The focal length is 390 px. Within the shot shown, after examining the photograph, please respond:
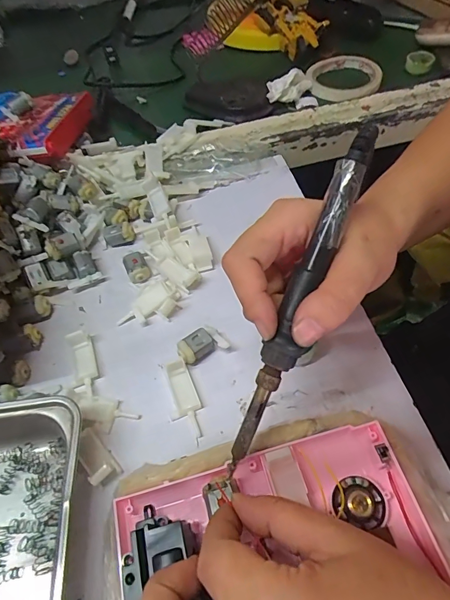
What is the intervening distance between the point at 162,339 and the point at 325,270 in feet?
0.56

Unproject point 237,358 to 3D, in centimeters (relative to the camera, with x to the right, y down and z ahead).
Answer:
(1.0, 4.7, 31.1)

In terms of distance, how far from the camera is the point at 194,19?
66.5cm

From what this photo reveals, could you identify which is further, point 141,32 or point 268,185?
point 141,32

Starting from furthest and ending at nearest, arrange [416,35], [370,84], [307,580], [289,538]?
[416,35] > [370,84] > [289,538] > [307,580]

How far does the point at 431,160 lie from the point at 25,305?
35.6 cm

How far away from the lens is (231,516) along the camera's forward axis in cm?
19.2

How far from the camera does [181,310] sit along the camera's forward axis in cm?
34.3

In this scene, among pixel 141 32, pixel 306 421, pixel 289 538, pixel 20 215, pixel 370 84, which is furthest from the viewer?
pixel 141 32

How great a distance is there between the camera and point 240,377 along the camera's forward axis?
30.2 centimetres

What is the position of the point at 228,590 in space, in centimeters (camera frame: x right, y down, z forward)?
(0.1, 11.0, 14.9)

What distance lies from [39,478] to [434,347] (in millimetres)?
384

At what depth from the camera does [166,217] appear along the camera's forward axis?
0.38m

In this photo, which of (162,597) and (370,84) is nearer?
(162,597)

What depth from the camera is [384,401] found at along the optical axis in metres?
0.28

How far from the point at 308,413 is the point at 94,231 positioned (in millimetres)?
261

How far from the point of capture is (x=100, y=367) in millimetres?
319

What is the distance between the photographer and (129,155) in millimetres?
410

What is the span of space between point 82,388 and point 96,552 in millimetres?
113

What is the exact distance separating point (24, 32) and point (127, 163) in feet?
1.58

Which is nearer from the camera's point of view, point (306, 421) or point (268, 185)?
point (306, 421)

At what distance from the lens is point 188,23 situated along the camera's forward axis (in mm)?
657

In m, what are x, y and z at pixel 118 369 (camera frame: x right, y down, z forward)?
(-0.086, 0.056, 0.318)
